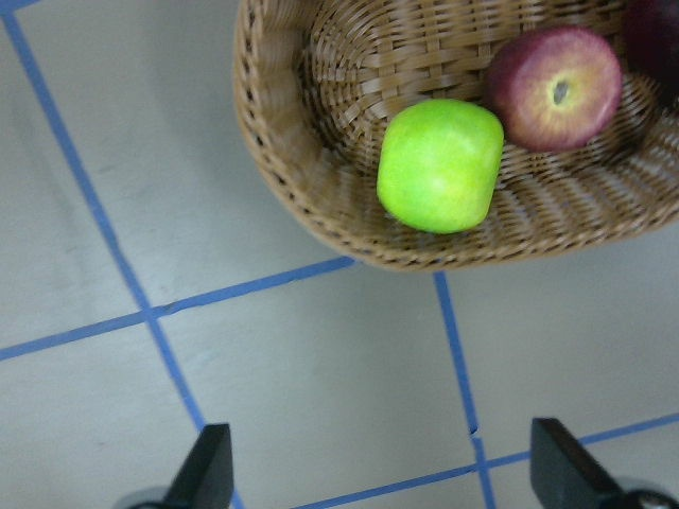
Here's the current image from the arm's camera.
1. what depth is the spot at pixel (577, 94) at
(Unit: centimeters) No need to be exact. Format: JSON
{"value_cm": 27}
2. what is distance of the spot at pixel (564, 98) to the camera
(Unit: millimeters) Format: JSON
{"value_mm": 275}
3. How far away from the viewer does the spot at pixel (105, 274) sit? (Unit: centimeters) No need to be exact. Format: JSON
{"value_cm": 39}
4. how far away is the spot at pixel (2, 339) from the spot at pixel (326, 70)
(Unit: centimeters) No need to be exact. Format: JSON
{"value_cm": 34}
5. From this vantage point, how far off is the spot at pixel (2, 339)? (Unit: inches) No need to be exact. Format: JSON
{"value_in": 16}
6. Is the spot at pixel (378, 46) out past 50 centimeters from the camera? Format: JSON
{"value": false}
